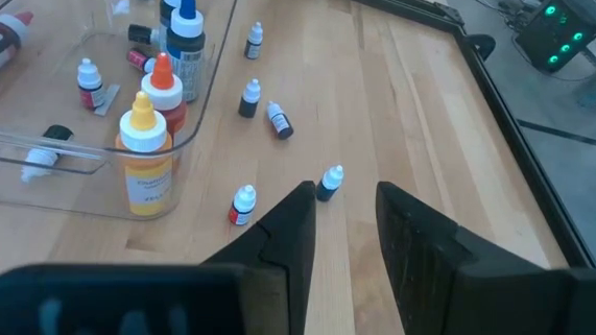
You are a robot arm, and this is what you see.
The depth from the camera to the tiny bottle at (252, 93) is 357 mm.
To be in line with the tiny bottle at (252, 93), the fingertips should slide 75 mm left.
